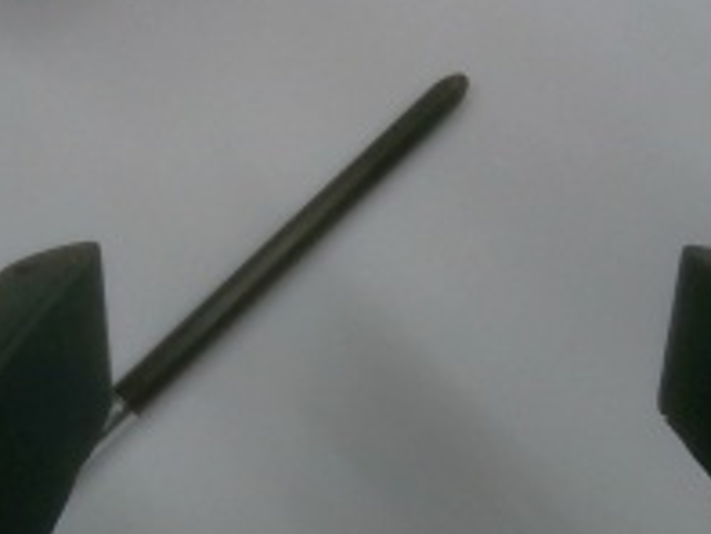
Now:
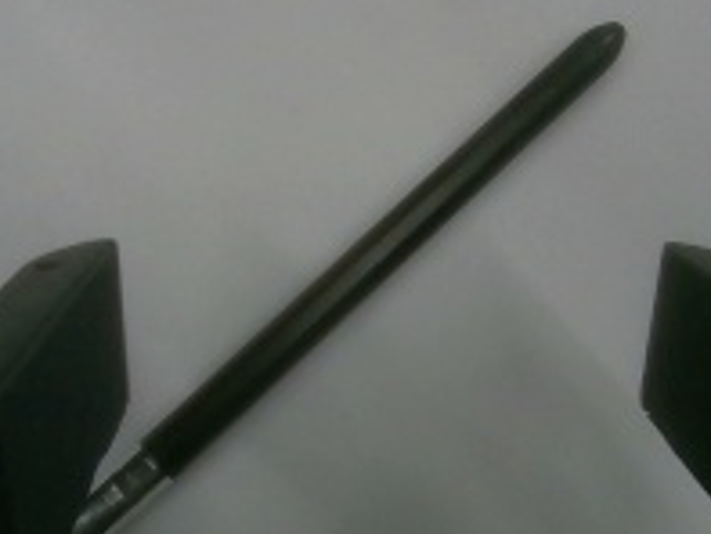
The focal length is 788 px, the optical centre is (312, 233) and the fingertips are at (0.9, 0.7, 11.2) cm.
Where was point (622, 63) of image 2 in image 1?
[470, 102]
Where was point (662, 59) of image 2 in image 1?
[503, 98]
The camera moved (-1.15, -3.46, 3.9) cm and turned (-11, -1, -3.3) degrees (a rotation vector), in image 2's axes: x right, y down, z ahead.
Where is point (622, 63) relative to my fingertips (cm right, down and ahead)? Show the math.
In image 1: (470, 102)
Lens distortion: small
With the camera's turn undone = (470, 102) rotated by (11, 1, 3.3) degrees = (505, -51)
Shift in x = 505 - 622 = -117 px
Pixels from centre = 505 - 312 = 193 px
Depth = (focal length * move right - pixels from centre * move ahead) / shift = (788 * (-1.15) - 193 * 3.9) / (-117) = (-906.2 - 752.7) / (-117) = -1658.9 / (-117) = 14.2 cm
Right of the camera = (x - centre x) * depth / focal length = (622 - 312) * 14.2 / 788 = 5.6 cm
Down from the camera = (y - centre y) * depth / focal length = (63 - 233) * 14.2 / 788 = -3.1 cm
From the fingertips = (right, down, depth) - fingertips = (5.6, -3.1, 14.2) - (0.9, 0.7, 11.2) = (4.7, -3.8, 3.0) cm
Between the fingers? no
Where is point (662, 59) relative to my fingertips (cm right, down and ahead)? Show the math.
In image 1: (503, 98)
Lens distortion: small
With the camera's turn undone = (503, 98) rotated by (11, 1, 3.3) degrees = (541, -53)
Shift in x = 541 - 662 = -121 px
Pixels from centre = 541 - 312 = 229 px
Depth = (focal length * move right - pixels from centre * move ahead) / shift = (788 * (-1.15) - 229 * 3.9) / (-121) = (-906.2 - 893.1) / (-121) = -1799.3 / (-121) = 14.9 cm
Right of the camera = (x - centre x) * depth / focal length = (662 - 312) * 14.9 / 788 = 6.6 cm
Down from the camera = (y - centre y) * depth / focal length = (59 - 233) * 14.9 / 788 = -3.3 cm
From the fingertips = (right, down, depth) - fingertips = (6.6, -3.3, 14.9) - (0.9, 0.7, 11.2) = (5.7, -4.0, 3.7) cm
Between the fingers? no
